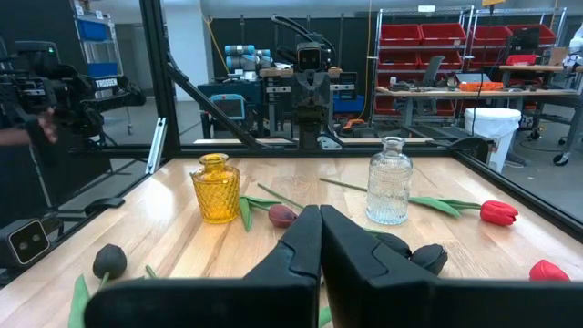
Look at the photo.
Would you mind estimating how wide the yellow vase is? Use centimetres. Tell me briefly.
Maybe 6.5 cm.
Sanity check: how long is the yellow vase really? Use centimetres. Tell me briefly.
Maybe 10.6 cm.
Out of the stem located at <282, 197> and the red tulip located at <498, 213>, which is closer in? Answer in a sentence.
The red tulip is in front.
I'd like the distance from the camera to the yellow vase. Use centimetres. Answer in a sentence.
I'd say 43.6 cm.
